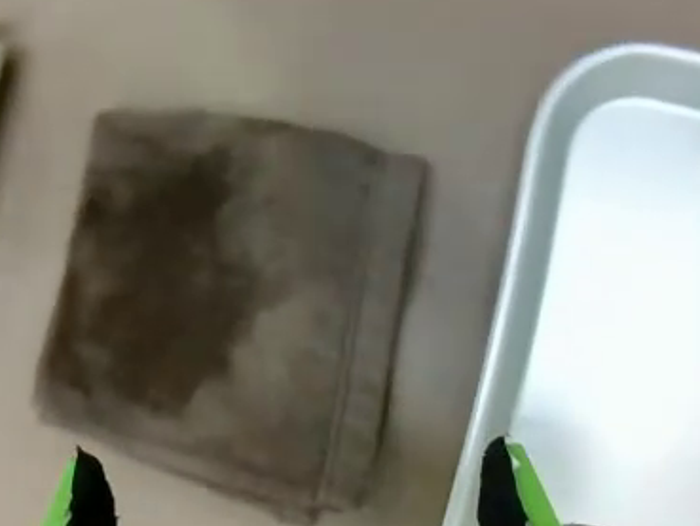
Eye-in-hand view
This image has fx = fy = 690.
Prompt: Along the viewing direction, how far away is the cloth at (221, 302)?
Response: 31.7cm from the camera.

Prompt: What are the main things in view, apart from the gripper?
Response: a folded cloth and a tray

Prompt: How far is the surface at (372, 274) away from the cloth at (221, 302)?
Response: It's about 7.4cm.

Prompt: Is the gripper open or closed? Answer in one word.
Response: open

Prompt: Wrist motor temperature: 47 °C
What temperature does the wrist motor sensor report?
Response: 47 °C

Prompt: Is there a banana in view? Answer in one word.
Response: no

